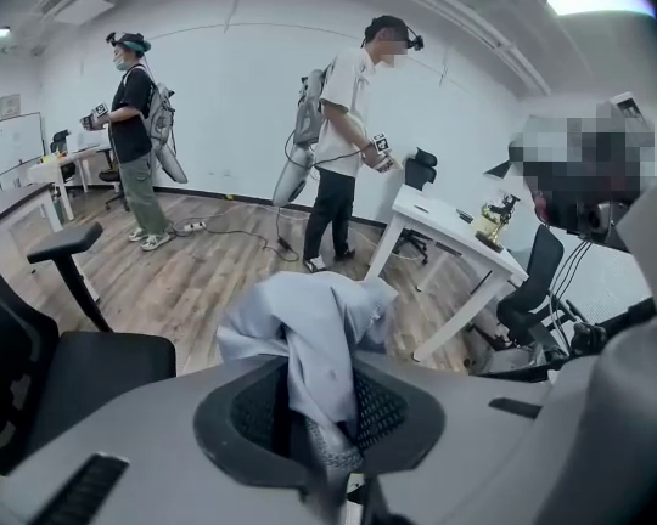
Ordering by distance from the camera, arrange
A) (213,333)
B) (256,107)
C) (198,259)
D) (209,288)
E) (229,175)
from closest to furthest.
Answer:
(213,333)
(209,288)
(198,259)
(256,107)
(229,175)

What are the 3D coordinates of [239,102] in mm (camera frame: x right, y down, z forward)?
(-955, -1783, 1500)

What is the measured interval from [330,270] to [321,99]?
3.863 feet

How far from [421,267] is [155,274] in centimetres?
246.8

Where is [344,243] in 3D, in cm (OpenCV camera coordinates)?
(14.1, -16.1, 156.3)

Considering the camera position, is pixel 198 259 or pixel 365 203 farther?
pixel 365 203

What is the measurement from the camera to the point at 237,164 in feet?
6.315

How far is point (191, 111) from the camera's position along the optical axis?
1436 mm

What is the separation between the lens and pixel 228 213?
1869 millimetres

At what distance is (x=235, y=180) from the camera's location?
2039 mm

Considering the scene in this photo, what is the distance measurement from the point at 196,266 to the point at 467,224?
5.643ft

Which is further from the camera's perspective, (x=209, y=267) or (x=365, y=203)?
(x=365, y=203)

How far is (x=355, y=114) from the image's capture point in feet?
2.558

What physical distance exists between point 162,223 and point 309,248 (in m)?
1.244

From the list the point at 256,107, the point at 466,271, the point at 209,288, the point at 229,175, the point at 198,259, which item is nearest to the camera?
the point at 209,288

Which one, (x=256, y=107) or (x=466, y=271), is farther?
(x=466, y=271)

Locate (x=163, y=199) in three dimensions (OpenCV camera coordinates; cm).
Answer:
(-213.5, -82.4, 179.6)

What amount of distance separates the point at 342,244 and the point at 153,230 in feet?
5.225

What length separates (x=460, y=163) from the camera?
1991 millimetres

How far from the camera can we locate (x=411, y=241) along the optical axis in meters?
2.217

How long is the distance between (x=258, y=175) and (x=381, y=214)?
1697 millimetres

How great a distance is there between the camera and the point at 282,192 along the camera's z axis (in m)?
1.102

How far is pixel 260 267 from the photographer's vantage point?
1325 mm
